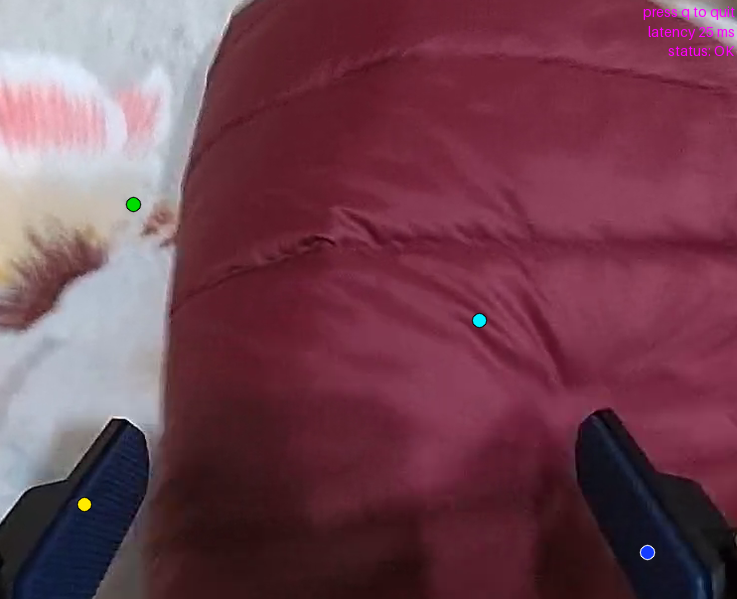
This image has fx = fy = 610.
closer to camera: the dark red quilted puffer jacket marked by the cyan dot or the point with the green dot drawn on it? The dark red quilted puffer jacket marked by the cyan dot
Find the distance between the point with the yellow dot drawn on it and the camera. ~8.7 cm
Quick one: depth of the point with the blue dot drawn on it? ~8.2 cm
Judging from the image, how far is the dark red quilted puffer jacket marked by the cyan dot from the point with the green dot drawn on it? ~15.5 cm
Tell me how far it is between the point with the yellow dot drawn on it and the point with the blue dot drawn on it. ~8.7 cm
